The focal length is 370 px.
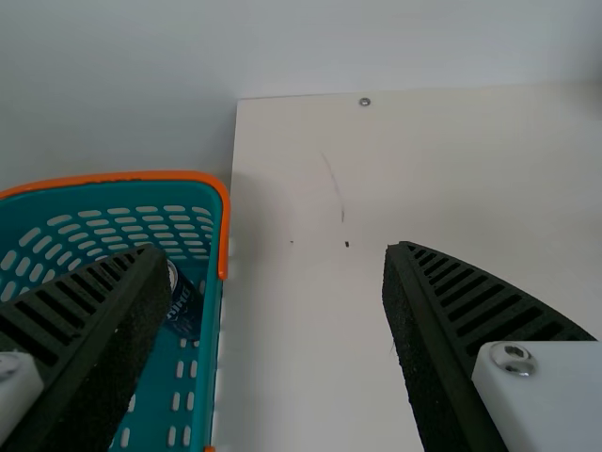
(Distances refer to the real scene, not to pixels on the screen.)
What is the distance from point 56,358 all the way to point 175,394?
438 mm

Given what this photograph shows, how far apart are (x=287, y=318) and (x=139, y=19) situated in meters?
0.35

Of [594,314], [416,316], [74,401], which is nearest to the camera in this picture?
[74,401]

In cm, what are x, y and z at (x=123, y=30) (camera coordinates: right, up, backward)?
(-19.9, 21.2, -40.6)

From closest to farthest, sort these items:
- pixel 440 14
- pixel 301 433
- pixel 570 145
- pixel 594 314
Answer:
1. pixel 301 433
2. pixel 594 314
3. pixel 440 14
4. pixel 570 145

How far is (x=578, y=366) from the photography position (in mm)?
64

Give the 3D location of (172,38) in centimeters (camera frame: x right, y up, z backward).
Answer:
(-14.7, 20.8, -41.5)

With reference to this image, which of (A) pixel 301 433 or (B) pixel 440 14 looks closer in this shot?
(A) pixel 301 433

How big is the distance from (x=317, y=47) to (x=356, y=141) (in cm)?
11.9

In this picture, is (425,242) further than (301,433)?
Yes

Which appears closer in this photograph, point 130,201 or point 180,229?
point 130,201

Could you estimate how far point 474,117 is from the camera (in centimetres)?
45.9

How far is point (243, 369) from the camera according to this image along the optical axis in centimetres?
33.2

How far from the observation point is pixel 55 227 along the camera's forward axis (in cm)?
43.0

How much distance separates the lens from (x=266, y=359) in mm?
335

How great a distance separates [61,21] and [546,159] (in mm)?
567

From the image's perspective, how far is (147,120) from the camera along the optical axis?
522mm

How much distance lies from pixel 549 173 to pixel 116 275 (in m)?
0.46

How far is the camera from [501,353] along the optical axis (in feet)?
0.22

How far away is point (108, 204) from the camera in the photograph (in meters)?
0.42

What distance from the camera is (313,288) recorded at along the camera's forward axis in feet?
1.20

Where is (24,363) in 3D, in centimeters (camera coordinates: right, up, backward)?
(-4.9, -2.5, -6.4)

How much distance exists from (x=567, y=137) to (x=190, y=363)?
54.5 centimetres
